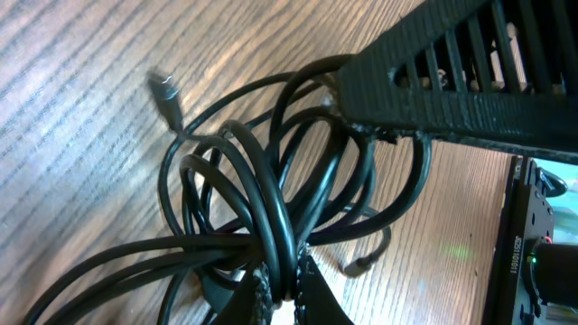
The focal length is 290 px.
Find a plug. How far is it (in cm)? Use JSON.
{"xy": [165, 91], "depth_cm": 17.2}
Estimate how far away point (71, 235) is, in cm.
14.0
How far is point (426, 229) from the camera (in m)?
0.283
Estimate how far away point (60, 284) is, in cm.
13.3
